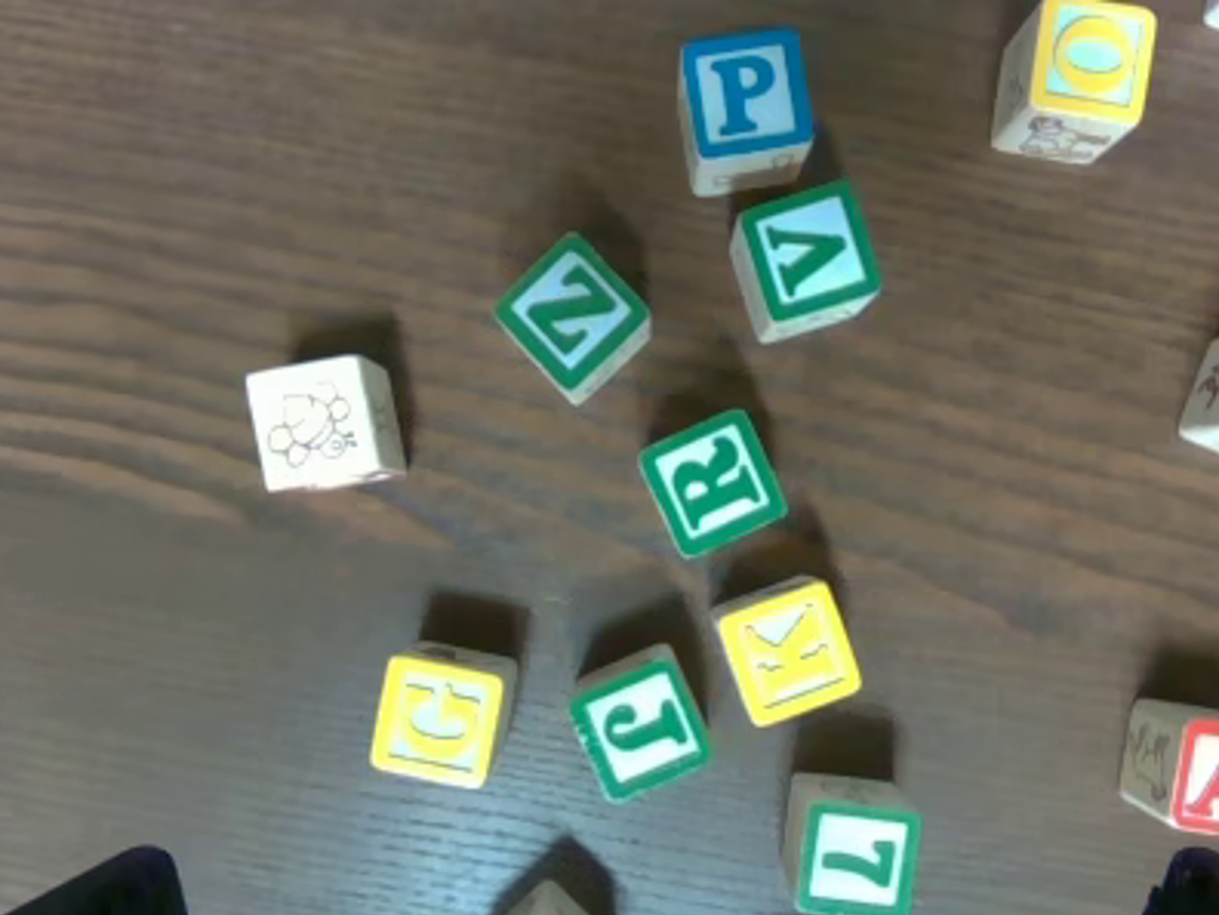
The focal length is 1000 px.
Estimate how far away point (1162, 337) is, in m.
0.284
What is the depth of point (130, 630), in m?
0.285
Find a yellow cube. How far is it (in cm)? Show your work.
Pixel: (786, 642)
Edge pixels: (767, 592), (810, 710)
Span in pixels = √((810 - 767)² + (710 - 592)²) = 126 px
Actual span ≈ 3.2 cm
Distance from the camera = focal length · actual span / span in pixels = 1000 · 3.2 / 126 = 25.4 cm
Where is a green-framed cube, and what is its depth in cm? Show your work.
Pixel: (574, 318)
Edge pixels: (528, 271), (622, 365)
Span in pixels = √((622 - 528)² + (365 - 271)²) = 133 px
Actual span ≈ 3.3 cm
Distance from the camera = focal length · actual span / span in pixels = 1000 · 3.3 / 133 = 24.8 cm
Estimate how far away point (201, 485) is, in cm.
28.3
